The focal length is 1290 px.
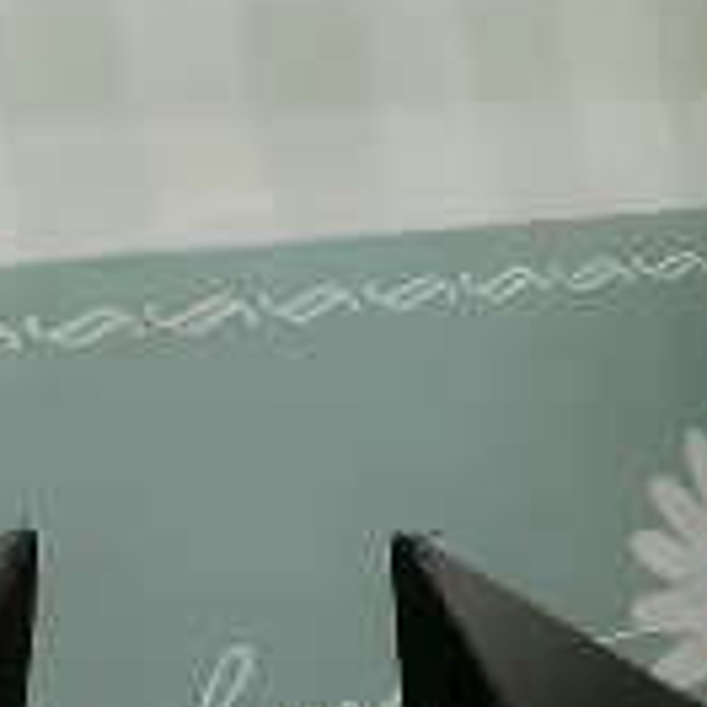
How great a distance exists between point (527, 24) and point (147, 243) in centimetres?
15.9

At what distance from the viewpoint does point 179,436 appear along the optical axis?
0.351 m

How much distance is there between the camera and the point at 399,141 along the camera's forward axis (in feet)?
1.319

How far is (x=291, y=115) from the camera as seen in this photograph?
385 millimetres

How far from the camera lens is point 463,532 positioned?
0.389 m

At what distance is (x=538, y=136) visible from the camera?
0.428 meters

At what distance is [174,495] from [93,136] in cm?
10.2

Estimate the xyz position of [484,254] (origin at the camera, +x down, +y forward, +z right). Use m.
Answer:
(-0.031, 0.411, 0.041)

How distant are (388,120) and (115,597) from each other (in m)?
0.169

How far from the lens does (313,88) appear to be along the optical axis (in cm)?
39.1

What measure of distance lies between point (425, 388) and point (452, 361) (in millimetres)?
13

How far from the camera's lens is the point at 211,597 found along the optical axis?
1.137ft

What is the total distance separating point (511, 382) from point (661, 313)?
0.067m

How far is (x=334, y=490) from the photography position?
1.216 ft

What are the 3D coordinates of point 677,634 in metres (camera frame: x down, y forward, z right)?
(0.090, 0.421, 0.103)

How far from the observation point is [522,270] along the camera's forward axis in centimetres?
41.6

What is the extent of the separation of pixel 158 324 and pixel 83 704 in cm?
10.4

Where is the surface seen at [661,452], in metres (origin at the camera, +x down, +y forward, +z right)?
(0.032, 0.431, 0.100)
